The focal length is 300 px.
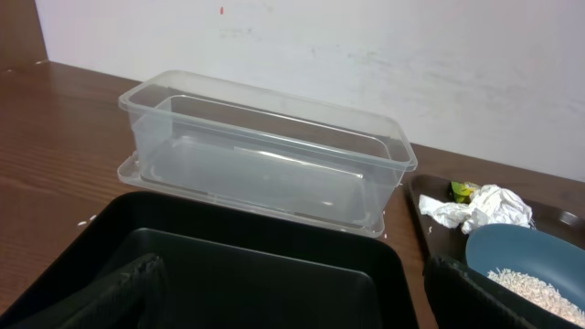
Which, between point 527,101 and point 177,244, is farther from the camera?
point 527,101

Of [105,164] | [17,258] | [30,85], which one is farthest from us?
[30,85]

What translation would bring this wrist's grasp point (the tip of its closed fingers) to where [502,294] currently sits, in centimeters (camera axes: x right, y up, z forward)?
(4.8, 0.4, -2.9)

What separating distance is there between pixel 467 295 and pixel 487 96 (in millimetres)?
605

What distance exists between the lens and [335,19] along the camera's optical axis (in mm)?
514

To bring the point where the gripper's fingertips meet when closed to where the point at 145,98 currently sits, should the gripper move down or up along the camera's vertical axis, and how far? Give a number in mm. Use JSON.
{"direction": "up", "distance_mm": 111}

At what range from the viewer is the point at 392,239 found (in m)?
0.355

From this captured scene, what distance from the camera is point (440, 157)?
1.919 ft

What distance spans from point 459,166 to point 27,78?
805 mm

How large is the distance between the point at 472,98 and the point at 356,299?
18.71 inches

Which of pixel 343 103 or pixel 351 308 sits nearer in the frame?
pixel 351 308

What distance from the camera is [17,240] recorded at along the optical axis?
0.259m

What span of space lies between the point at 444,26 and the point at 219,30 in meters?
0.397

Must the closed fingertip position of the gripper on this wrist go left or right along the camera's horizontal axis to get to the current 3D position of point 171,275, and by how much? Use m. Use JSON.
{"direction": "left", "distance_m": 0.107}

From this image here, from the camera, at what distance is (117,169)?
36.5 centimetres

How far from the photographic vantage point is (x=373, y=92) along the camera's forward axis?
57.4cm

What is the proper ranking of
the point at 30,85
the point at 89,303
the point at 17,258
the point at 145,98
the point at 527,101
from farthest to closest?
the point at 527,101 → the point at 30,85 → the point at 145,98 → the point at 17,258 → the point at 89,303

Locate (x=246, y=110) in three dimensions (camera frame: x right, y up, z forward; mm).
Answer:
(-68, 77, 415)

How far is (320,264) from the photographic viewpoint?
0.301 meters

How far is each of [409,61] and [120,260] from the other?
1.747ft

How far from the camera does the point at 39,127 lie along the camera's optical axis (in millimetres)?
406

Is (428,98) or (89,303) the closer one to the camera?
(89,303)

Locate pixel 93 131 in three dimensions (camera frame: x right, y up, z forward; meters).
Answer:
(-0.290, 0.049, 0.424)

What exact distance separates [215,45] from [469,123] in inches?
20.46

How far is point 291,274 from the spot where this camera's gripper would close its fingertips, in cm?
20.2

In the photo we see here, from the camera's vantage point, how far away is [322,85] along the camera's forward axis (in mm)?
576

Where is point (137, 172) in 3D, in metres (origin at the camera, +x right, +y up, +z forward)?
(-0.193, -0.008, 0.363)
